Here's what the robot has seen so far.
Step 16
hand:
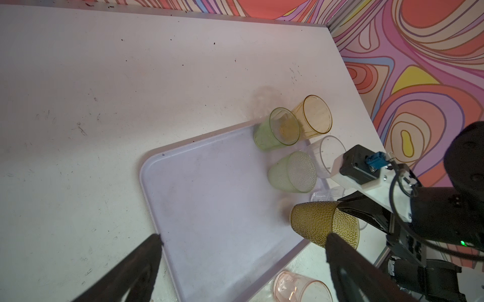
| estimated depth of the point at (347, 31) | 26.4 inches. |
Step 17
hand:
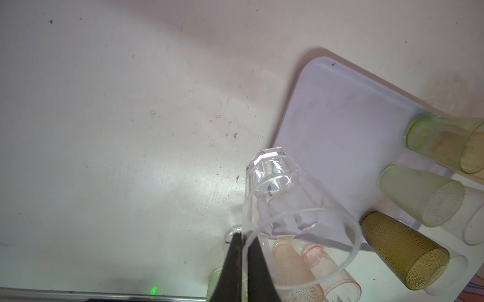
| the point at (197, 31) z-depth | 7.8 inches. |
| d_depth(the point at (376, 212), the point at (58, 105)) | 5.0 inches. |
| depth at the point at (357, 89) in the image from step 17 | 9.9 inches. |
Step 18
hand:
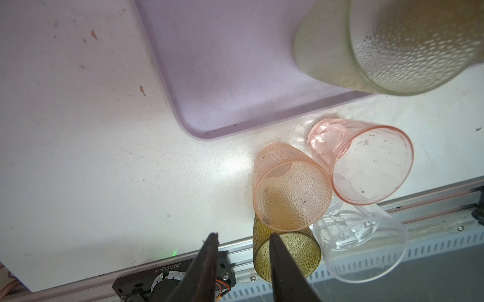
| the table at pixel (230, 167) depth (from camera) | 9.0 inches. |
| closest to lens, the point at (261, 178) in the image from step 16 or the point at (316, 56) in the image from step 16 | The point at (261, 178) in the image from step 16. |
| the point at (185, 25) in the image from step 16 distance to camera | 15.0 inches. |
